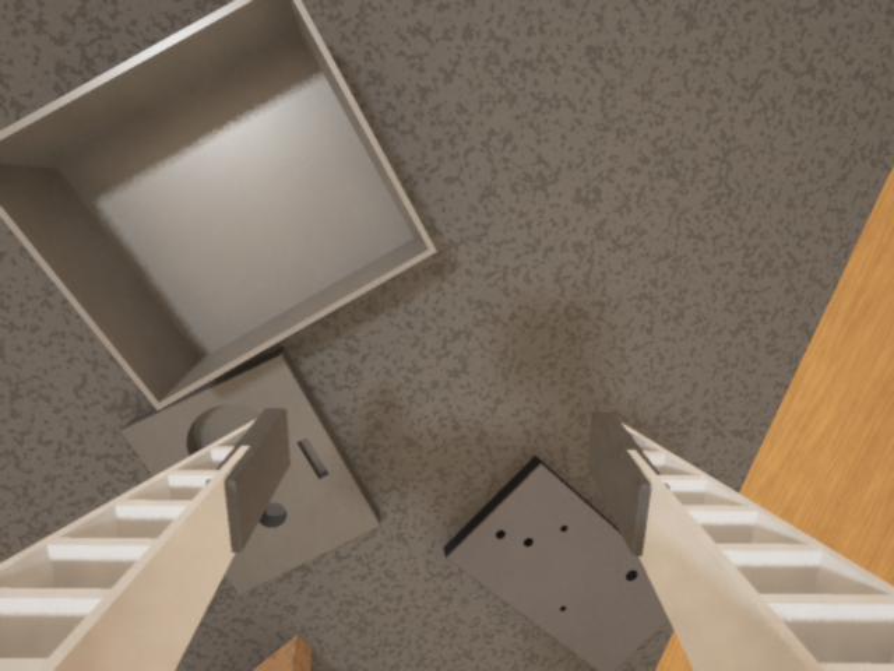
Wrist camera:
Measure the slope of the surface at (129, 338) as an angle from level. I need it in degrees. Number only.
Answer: 90
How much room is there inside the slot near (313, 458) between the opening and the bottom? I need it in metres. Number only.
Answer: 0.006
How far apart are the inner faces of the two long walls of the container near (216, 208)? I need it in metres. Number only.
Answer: 0.094
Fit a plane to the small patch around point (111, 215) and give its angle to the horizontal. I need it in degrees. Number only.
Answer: 0
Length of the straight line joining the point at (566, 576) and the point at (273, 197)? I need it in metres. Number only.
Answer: 0.254
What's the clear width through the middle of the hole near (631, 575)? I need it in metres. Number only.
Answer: 0.008
